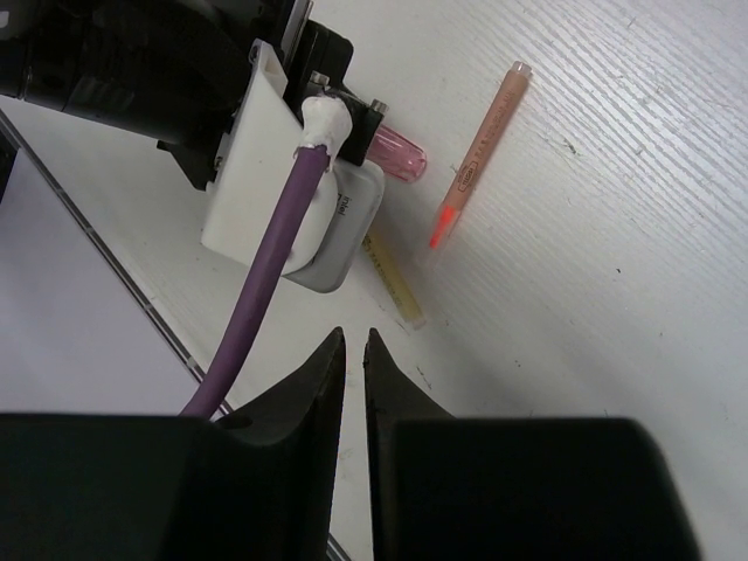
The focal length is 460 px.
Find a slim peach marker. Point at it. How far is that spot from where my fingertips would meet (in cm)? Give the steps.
Where the fingertips would meet: at (354, 338), depth ≈ 14.9 cm
Slim peach marker: at (516, 82), depth ≈ 23.4 cm
Forward = object depth − fingertip depth = 23.4 − 14.9 = 8.5 cm
Right of the fingertips ≈ 7.9 cm
Down from the fingertips ≈ -12.2 cm
Distance = √(forward² + right² + down²) = √(8.5² + 7.9² + (-12.2)²) = 16.8 cm
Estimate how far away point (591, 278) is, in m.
0.236
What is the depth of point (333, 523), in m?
0.331
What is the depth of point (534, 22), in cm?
23.2
